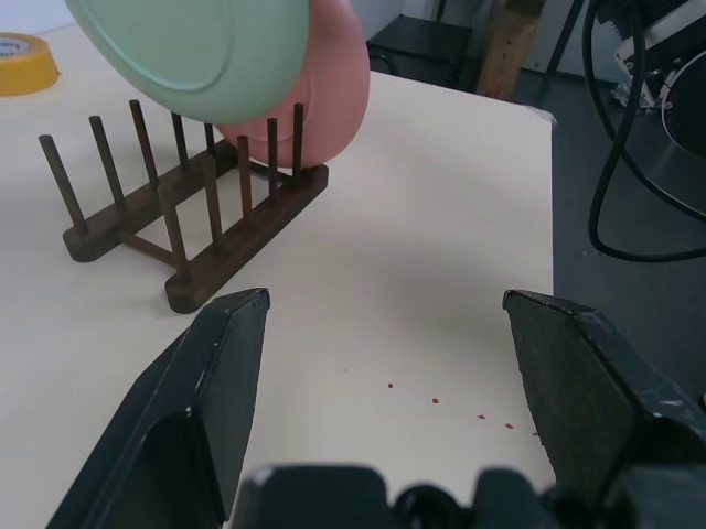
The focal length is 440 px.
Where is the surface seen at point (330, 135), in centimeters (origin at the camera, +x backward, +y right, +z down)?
(-36.1, -1.7, -11.0)

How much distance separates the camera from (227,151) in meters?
0.418

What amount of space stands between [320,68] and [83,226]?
8.02 inches

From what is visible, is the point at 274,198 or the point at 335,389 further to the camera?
the point at 274,198

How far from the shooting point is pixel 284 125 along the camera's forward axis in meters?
0.353

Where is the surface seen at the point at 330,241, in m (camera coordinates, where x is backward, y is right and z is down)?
(-0.356, -0.017, -0.021)

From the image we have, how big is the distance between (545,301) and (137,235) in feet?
1.060

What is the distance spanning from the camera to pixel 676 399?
0.061 m

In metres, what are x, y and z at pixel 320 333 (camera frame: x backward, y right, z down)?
(-0.285, -0.020, 0.044)

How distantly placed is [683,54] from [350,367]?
256 millimetres

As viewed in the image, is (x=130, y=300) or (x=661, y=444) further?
(x=130, y=300)

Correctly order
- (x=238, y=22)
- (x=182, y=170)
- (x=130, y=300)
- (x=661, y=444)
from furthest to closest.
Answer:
1. (x=182, y=170)
2. (x=130, y=300)
3. (x=238, y=22)
4. (x=661, y=444)

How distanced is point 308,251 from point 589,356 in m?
0.285

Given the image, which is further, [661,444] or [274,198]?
[274,198]

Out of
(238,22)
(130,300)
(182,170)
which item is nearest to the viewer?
(238,22)

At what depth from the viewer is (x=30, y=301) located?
0.917ft

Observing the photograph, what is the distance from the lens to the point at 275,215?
1.148ft

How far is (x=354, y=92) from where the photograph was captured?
0.339 m

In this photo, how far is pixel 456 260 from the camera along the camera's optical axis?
354 millimetres

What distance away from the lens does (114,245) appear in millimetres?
321

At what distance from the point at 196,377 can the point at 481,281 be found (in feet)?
0.990

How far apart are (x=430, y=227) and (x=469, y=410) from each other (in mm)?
176

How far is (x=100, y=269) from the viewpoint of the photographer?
30.7cm
